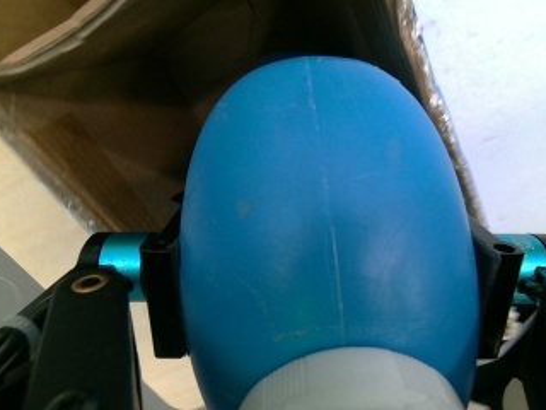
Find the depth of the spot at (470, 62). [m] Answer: 0.243 metres
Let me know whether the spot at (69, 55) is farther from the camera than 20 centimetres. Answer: nope
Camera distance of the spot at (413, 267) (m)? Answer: 0.066 metres
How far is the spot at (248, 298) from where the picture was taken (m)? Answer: 0.067 metres
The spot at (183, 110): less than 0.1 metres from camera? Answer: nope
